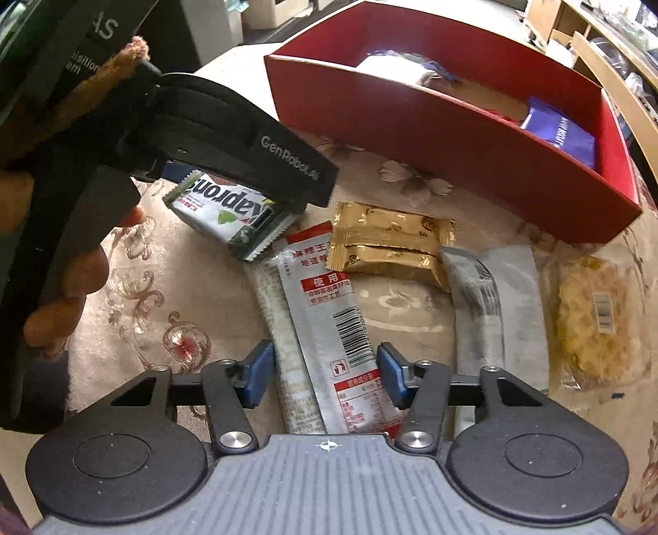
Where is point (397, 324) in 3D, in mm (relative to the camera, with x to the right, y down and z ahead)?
(38, 25, 167)

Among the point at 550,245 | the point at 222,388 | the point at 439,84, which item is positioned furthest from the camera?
the point at 439,84

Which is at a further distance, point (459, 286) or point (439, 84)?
point (439, 84)

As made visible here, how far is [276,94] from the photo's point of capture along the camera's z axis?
0.200 m

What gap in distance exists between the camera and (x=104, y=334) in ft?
0.558

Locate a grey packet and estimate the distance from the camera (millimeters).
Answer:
(498, 305), 142 millimeters

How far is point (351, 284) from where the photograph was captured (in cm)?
17.7

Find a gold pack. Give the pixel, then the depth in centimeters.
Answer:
(391, 243), 17.4 centimeters

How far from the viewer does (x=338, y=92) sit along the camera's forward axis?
0.575 ft

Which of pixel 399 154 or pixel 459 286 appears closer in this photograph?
pixel 459 286

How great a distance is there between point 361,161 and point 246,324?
0.455ft

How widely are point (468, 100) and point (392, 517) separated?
0.316 m

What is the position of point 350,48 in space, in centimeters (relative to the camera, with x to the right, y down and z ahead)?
(2.2, -23.3, 24.6)

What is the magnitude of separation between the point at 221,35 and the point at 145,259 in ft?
1.645

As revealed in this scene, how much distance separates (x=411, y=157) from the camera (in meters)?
0.198

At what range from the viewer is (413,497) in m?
0.041

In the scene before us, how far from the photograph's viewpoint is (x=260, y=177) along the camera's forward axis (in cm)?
9.9

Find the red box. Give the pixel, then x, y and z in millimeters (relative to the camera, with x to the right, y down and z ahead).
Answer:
(432, 124), at (63, -95, 163)

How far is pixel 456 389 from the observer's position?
0.276 feet

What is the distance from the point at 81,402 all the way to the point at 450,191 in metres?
0.303
